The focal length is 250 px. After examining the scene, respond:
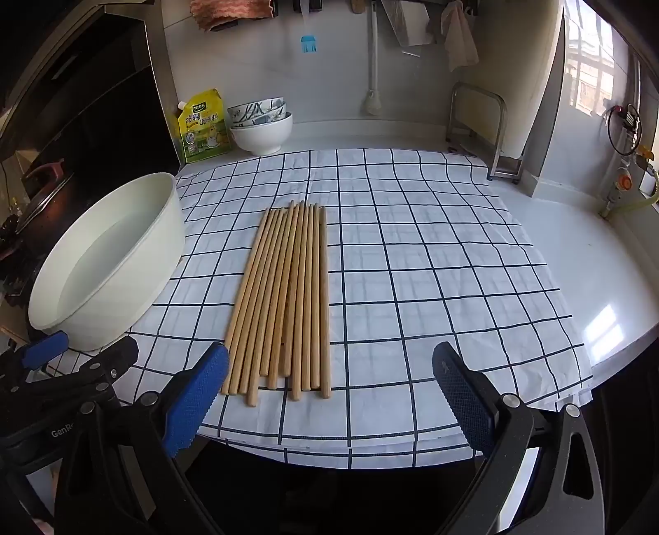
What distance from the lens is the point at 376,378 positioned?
17.7 centimetres

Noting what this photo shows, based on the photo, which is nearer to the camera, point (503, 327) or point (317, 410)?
point (317, 410)

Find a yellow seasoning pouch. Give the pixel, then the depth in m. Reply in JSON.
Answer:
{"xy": [204, 128], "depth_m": 0.473}

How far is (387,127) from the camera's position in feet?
1.68

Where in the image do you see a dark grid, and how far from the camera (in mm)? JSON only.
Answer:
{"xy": [412, 268], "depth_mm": 249}

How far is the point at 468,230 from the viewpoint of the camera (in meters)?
0.28

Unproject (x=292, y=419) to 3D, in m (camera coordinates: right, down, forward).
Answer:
(-0.027, 0.099, 0.159)

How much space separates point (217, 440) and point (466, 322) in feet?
0.75

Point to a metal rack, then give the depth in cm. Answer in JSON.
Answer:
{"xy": [502, 127], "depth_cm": 29.8}

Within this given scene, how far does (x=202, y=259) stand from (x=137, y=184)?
0.21m

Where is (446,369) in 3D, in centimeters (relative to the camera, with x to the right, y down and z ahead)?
(4.7, 3.6, 9.0)

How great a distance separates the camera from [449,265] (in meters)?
0.25

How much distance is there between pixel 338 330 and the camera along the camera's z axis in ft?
0.68

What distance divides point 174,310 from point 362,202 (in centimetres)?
26.8

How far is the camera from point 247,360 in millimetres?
188

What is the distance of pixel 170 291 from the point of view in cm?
24.5

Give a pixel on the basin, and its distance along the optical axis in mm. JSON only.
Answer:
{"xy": [173, 206], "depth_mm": 236}

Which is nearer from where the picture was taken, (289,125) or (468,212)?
(468,212)

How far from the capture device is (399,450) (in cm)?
14.5

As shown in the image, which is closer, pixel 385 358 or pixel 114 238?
pixel 385 358

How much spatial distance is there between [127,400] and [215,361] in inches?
6.73
